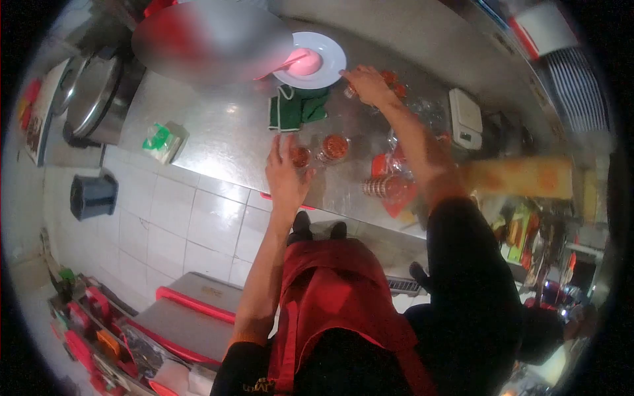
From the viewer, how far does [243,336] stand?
27.0 cm

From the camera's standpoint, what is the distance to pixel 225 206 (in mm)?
1379

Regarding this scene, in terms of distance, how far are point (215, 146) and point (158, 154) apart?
0.184 meters

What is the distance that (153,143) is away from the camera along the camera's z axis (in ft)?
1.388

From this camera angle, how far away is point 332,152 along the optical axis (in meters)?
0.408

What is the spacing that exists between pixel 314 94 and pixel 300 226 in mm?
997

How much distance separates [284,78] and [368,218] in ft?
1.536

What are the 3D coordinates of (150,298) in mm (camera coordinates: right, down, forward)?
(-1451, 889, 1214)

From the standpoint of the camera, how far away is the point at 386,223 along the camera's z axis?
57.2cm

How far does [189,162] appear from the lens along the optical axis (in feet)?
1.627

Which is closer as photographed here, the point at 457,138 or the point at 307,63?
the point at 307,63

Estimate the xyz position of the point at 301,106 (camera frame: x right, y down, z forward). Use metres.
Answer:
(-0.031, -0.247, 0.503)

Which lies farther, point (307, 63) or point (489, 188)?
point (489, 188)

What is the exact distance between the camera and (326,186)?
0.554 metres

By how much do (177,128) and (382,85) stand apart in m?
0.576

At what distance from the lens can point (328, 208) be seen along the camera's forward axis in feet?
1.825

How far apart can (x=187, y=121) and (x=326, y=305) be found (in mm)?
612

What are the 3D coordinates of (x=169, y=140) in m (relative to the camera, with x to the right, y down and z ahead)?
(-0.394, -0.161, 0.441)

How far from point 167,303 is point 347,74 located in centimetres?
132.1

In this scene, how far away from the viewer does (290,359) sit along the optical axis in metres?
0.218
